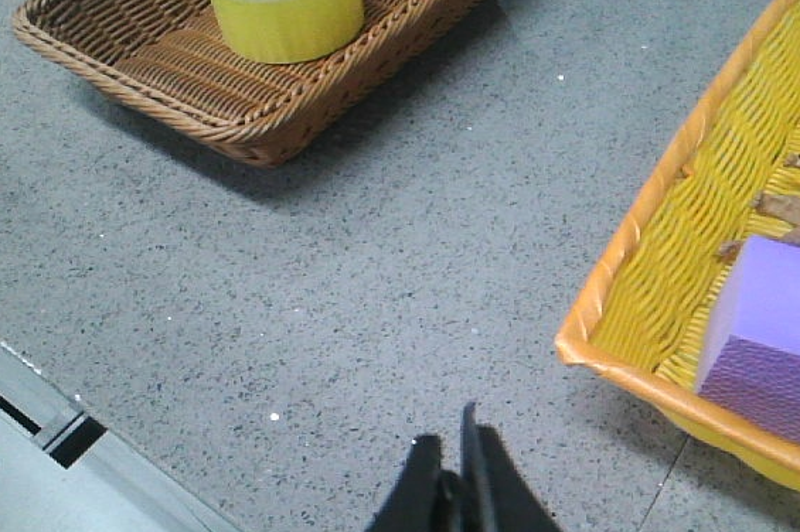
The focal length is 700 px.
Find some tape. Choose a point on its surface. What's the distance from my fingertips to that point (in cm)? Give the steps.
Where the fingertips would meet: at (462, 486), depth ≈ 11.7 cm
Tape: at (282, 7), depth ≈ 47.7 cm
Ahead = object depth - fingertip depth = 47.7 - 11.7 = 36.0 cm
Right of the fingertips ≈ -11.3 cm
Down from the fingertips ≈ -22.7 cm
Straight-line distance = sqrt(ahead^2 + right^2 + down^2) = sqrt(36.0^2 + (-11.3)^2 + (-22.7)^2) = 44.0 cm
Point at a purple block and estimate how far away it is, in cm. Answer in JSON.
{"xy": [797, 340], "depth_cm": 27.5}
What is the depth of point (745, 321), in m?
0.280
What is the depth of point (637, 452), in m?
0.329
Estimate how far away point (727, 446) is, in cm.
27.2
